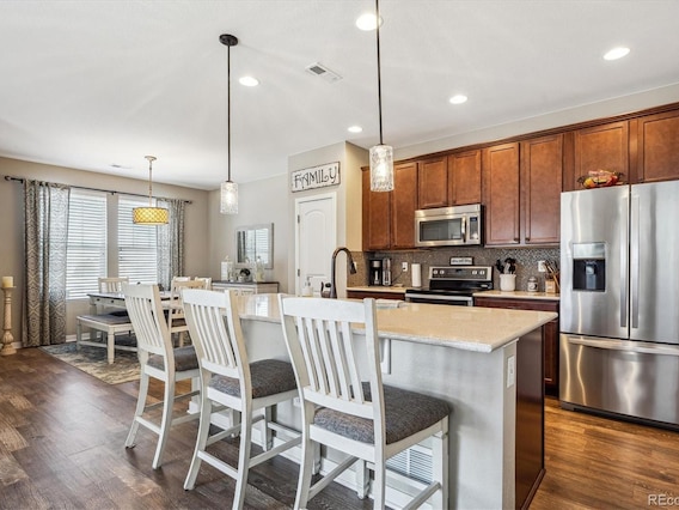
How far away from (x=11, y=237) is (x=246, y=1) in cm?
532

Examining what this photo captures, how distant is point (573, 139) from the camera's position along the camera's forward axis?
3615 millimetres

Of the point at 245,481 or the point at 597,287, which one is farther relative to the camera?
the point at 597,287

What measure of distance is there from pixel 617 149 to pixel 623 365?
1788mm

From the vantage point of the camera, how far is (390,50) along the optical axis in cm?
275

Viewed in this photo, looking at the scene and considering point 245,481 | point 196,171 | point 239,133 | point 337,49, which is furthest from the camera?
point 196,171

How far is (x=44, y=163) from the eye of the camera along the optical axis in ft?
19.0

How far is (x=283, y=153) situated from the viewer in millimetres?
5355

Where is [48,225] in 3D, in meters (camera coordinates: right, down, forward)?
(-4.14, -0.42, 5.75)

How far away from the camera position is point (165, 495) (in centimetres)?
207

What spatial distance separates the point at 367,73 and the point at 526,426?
8.50 ft

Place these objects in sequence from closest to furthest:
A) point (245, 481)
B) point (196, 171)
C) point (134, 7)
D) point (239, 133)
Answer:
point (245, 481) → point (134, 7) → point (239, 133) → point (196, 171)

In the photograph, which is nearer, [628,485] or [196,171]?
[628,485]

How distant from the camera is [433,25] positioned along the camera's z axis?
2456 mm

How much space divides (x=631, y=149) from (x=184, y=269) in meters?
6.80

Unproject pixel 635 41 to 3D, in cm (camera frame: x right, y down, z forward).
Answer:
(193, -139, 261)

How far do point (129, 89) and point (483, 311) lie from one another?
3246 mm

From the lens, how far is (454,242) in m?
4.27

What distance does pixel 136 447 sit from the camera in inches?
103

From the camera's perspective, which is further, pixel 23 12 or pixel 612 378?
pixel 612 378

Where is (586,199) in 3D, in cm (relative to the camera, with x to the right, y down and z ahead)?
(196, -44, 317)

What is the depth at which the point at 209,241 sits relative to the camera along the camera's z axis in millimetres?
7813

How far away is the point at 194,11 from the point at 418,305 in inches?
87.8
